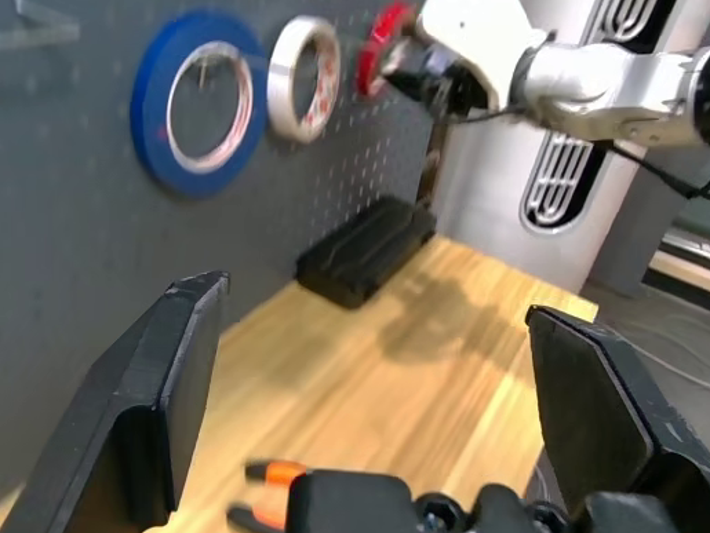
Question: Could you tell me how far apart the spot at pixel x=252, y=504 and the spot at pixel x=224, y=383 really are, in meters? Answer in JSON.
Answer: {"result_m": 0.120}

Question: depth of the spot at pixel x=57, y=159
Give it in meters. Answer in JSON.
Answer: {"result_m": 0.287}

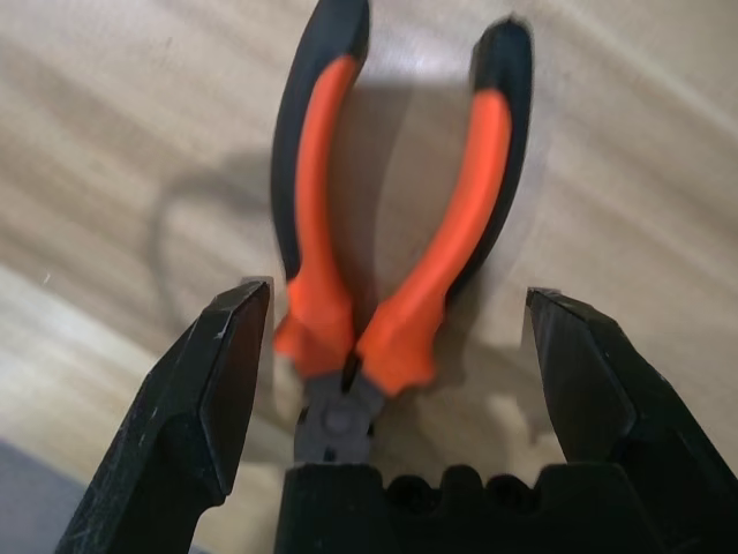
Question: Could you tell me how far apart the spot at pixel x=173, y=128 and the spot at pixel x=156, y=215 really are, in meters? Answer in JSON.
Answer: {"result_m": 0.023}

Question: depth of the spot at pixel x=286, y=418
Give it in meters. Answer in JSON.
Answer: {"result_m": 0.135}

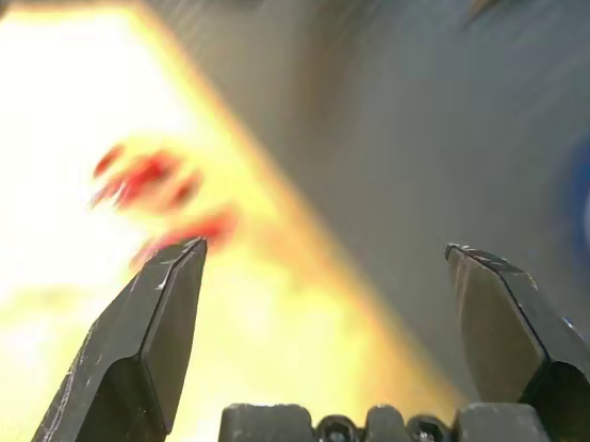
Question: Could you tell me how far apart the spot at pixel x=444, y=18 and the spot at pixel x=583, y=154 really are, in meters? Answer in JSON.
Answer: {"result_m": 0.104}

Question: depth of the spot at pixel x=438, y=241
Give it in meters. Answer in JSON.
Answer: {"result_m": 0.283}

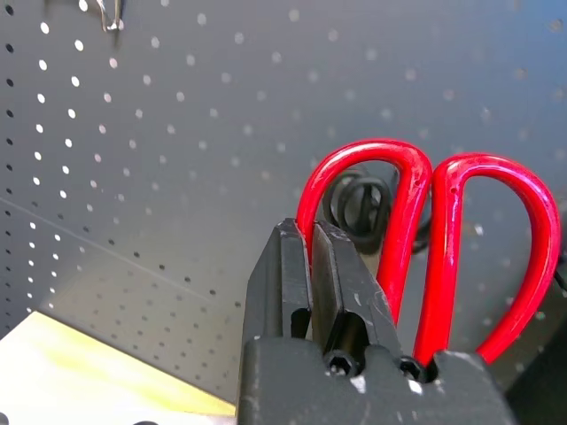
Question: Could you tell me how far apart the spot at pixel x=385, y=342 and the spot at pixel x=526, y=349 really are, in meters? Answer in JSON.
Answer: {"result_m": 0.212}

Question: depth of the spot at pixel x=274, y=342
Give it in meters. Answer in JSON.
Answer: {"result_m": 0.064}

